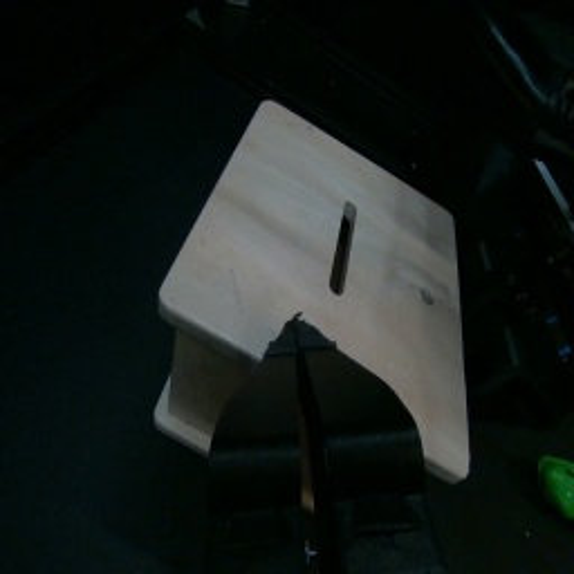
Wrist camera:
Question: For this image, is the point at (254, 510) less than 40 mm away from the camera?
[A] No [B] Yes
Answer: A

